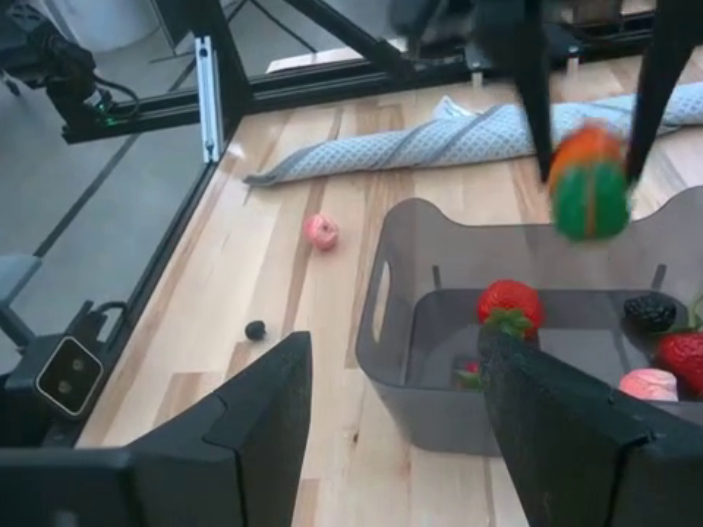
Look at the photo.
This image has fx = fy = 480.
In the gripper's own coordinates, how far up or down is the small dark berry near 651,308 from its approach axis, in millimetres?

down: 71 millimetres

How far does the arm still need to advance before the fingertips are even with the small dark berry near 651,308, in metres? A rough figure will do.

approx. 0.17 metres

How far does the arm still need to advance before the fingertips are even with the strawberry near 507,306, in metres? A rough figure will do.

approx. 0.16 metres

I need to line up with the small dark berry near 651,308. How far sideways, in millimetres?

right: 174 millimetres

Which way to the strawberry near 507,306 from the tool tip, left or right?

right

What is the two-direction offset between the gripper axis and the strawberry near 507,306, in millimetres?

right: 83 millimetres, down: 68 millimetres

